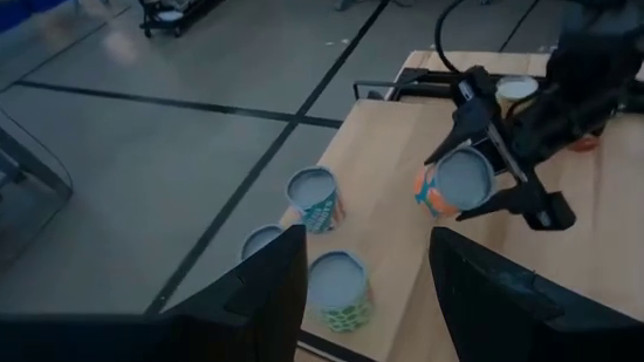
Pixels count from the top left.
The scene depth at the spot at (484, 25) is 8.8 ft.
Measured from the camera, the spot at (367, 182) is 1.7 ft away.
The range from the camera to the spot at (376, 0) is 11.1 ft.
From the spot at (295, 171) to the spot at (192, 138) it is 3.0 ft.
The spot at (192, 138) is at a depth of 8.5 ft.
